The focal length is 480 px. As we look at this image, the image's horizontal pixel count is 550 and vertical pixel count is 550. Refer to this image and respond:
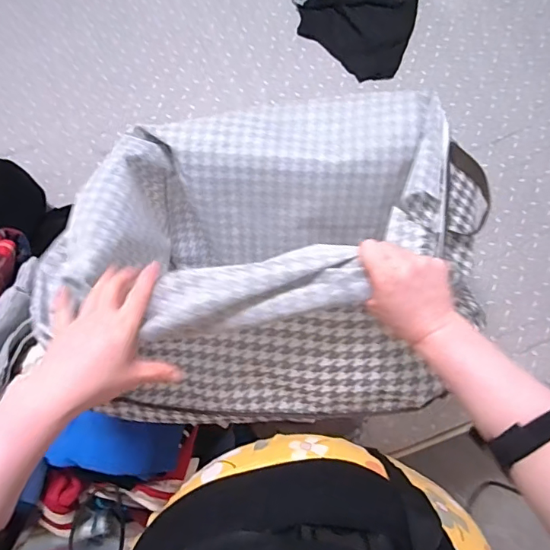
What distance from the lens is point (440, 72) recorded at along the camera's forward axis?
3.836 feet

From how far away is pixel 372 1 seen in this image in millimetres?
1220

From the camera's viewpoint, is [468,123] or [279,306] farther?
[468,123]

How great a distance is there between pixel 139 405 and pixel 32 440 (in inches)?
10.57

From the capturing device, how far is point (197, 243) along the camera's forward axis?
3.018 feet

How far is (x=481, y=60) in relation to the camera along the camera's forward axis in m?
1.175

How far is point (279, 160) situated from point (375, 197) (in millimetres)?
161

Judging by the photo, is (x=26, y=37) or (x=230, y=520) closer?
(x=230, y=520)

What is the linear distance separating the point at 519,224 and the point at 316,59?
63.8cm

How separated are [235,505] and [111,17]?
1324 mm

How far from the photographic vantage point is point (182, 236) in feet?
2.971

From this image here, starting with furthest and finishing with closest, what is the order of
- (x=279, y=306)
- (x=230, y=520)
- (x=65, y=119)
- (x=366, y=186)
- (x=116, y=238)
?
(x=65, y=119), (x=366, y=186), (x=116, y=238), (x=279, y=306), (x=230, y=520)

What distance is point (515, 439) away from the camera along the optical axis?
1.242ft

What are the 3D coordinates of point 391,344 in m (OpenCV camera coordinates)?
(0.136, 0.082, 0.544)

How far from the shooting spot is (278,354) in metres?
0.571

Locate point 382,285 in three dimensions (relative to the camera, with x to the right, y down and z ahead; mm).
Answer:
(104, 11, 454)

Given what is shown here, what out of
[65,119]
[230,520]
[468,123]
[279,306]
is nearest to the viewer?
[230,520]

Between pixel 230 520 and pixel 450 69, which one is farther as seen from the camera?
pixel 450 69

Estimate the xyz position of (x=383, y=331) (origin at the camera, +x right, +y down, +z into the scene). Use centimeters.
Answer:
(12.4, 6.5, 53.6)

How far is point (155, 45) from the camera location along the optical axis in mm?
1267

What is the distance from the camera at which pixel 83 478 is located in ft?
2.475

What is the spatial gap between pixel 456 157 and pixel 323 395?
1.300ft

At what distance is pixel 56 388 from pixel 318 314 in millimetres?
277
